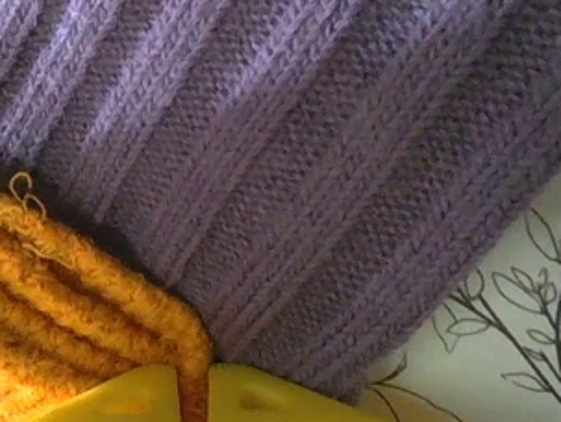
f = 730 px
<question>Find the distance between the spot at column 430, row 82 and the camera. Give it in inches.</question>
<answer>2.9 in</answer>
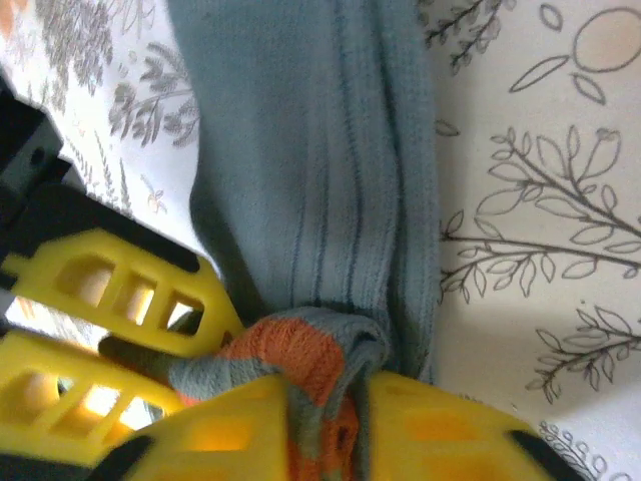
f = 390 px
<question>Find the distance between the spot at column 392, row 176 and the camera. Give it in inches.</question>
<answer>3.1 in</answer>
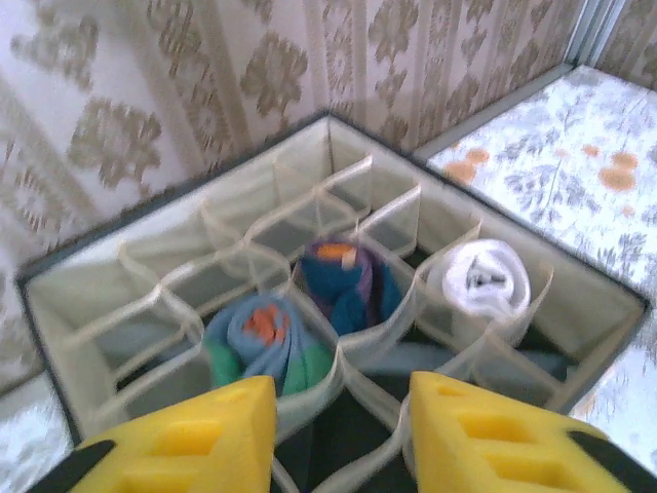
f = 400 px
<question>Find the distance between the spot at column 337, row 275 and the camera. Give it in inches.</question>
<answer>11.4 in</answer>
